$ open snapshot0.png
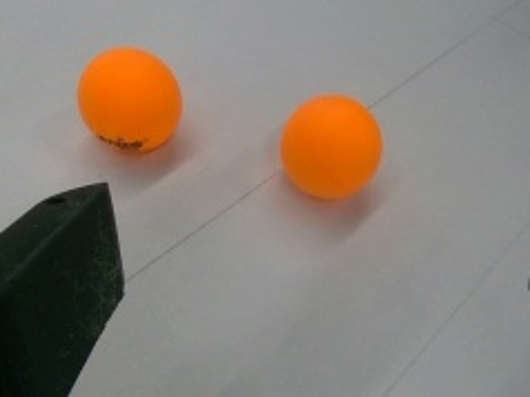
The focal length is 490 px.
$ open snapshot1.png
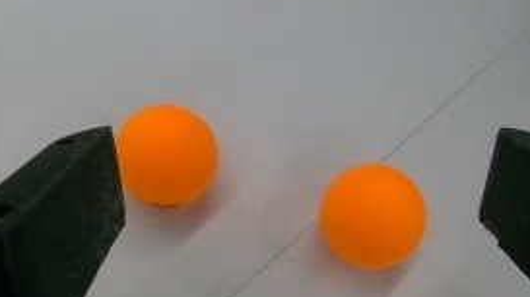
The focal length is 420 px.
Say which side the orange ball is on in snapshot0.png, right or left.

left

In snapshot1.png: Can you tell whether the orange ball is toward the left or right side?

right

